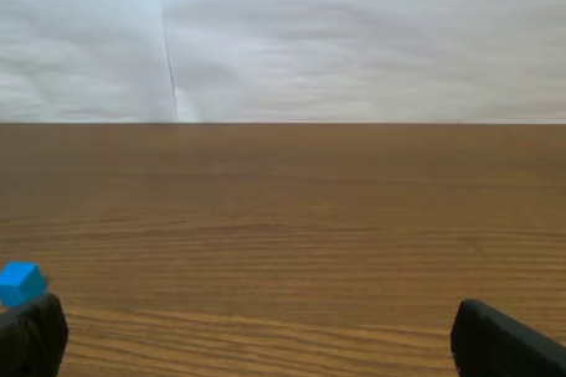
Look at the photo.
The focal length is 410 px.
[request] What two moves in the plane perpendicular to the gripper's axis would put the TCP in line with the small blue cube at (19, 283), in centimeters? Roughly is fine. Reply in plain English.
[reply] The sideways and vertical offset from the gripper's axis to the small blue cube at (19, 283) is 20 cm to the left and 15 cm down.
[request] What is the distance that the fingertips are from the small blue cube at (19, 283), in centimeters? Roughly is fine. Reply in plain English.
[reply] The small blue cube at (19, 283) is located 31 cm from the end effector's fingertips.
